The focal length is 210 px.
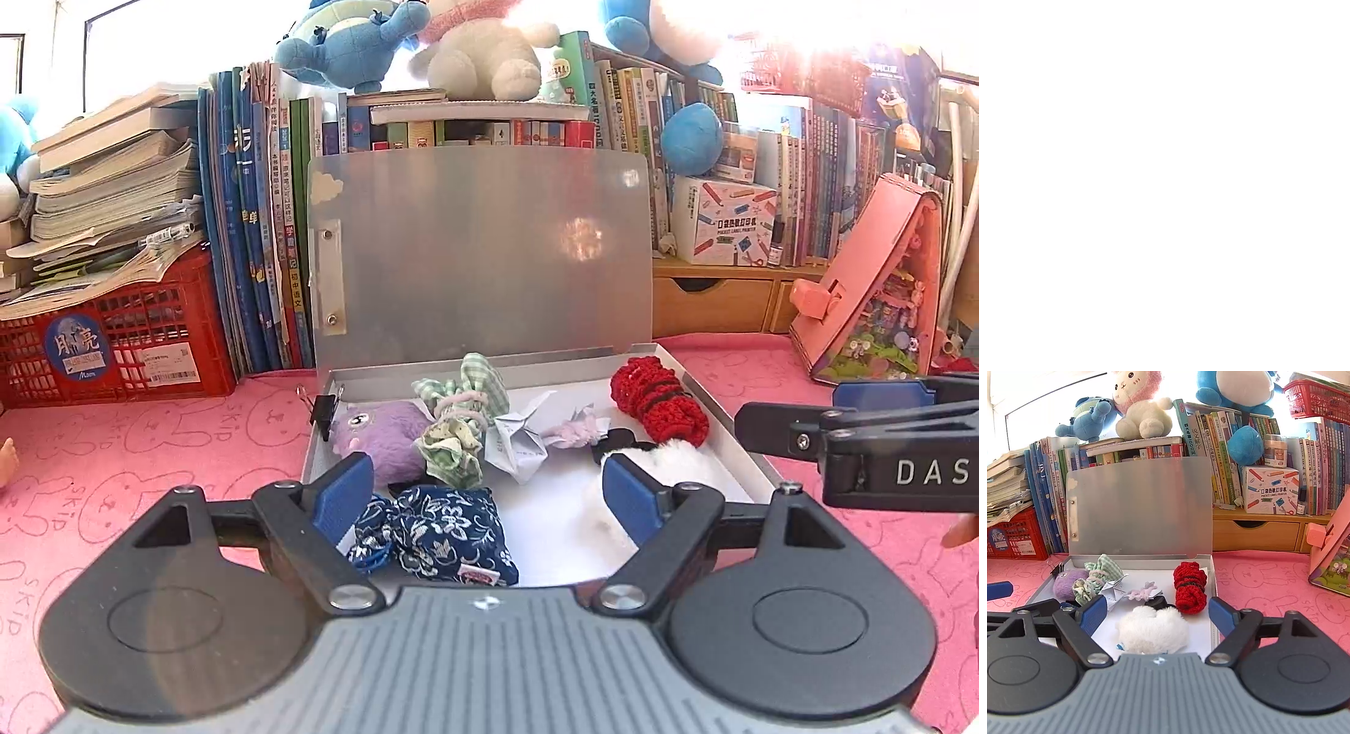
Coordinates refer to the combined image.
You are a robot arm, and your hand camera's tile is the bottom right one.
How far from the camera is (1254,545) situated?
41.6 cm

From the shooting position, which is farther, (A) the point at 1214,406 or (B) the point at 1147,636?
(A) the point at 1214,406

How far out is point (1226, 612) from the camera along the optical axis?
0.334 feet

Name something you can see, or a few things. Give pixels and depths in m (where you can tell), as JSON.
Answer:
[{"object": "folded paper", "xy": [1114, 592], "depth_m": 0.308}, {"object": "red crochet roll", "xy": [1189, 589], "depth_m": 0.287}, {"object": "white fluffy toy", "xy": [1154, 629], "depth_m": 0.228}, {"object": "pink desk", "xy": [1268, 578], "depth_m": 0.357}, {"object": "grey box", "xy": [1213, 592]}]

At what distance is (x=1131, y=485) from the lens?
393mm

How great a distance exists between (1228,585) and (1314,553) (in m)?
0.197

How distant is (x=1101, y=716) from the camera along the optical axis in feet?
0.110

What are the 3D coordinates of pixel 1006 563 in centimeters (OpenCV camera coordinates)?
(-45.8, 3.5, 46.1)

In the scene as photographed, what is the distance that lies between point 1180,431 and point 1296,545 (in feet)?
1.149

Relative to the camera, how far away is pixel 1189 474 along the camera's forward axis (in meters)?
0.363

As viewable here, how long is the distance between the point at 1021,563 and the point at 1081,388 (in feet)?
1.857

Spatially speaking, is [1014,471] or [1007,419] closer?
[1014,471]

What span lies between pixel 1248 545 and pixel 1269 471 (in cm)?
16.1

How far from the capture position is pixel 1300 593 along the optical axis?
309 millimetres

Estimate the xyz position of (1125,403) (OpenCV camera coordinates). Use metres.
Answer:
(-0.098, -0.355, 0.394)

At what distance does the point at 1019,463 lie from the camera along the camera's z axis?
0.370m

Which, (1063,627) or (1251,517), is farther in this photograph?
(1251,517)

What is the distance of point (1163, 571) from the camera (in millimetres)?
392
